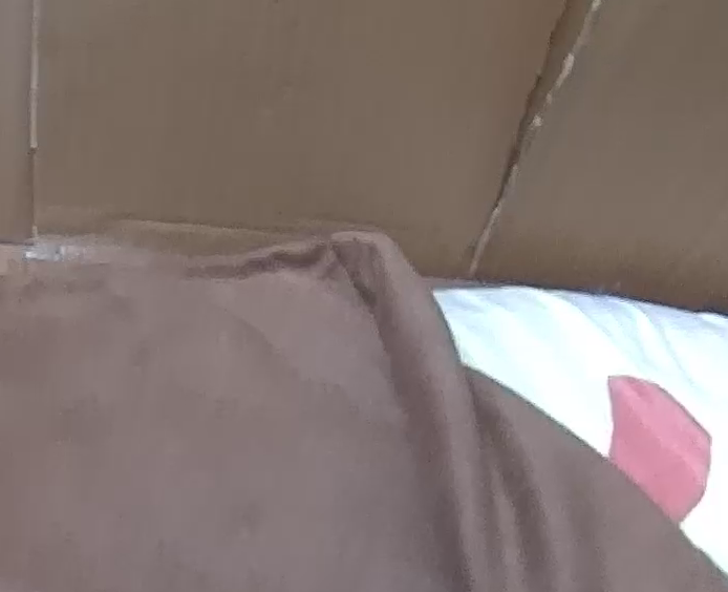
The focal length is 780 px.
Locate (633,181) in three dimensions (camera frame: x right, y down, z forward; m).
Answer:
(0.128, -0.057, 0.351)

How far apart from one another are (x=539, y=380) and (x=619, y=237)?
0.380 ft

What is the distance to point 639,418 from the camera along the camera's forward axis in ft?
0.958

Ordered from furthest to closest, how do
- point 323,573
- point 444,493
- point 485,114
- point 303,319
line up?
point 485,114
point 303,319
point 444,493
point 323,573

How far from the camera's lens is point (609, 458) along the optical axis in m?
0.275

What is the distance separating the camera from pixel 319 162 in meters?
0.322

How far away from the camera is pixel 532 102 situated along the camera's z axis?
317 mm

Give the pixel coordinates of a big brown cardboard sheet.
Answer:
[215,30]

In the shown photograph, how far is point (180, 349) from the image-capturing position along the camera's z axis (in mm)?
253

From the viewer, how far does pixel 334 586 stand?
0.663ft

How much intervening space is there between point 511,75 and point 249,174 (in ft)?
0.384

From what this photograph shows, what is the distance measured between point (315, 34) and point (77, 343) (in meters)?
0.146

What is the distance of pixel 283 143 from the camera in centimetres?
31.4

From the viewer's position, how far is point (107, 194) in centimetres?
31.2

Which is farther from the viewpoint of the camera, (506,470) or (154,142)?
(154,142)

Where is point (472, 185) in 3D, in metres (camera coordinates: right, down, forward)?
(0.049, -0.050, 0.343)

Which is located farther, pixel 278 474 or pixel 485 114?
pixel 485 114

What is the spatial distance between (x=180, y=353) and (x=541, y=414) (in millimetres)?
130
